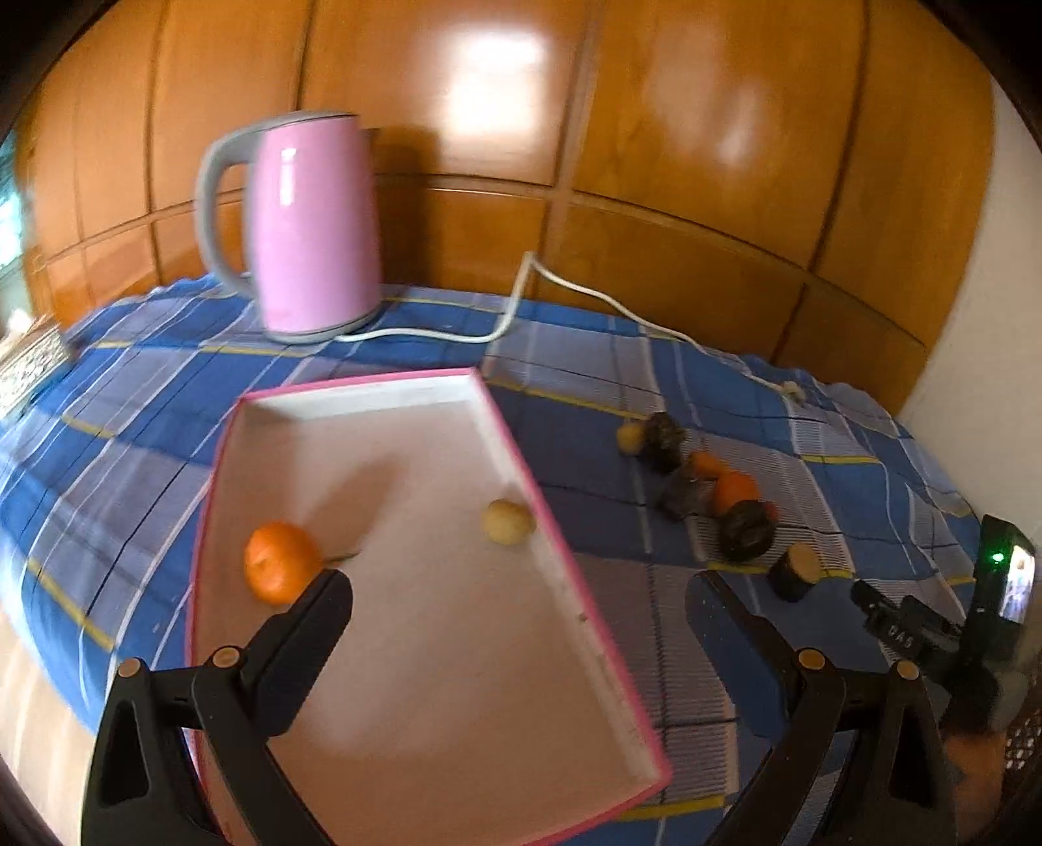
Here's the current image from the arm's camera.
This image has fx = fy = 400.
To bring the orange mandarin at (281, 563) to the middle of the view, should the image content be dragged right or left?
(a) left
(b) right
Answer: (b) right
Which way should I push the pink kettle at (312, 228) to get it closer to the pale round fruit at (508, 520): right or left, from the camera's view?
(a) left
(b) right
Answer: (b) right
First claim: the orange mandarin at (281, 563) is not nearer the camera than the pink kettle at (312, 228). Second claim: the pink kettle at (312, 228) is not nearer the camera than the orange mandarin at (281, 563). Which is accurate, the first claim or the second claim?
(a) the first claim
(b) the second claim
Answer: (b) the second claim
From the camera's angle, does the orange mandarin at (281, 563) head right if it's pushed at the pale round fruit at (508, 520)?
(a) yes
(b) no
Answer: (a) yes
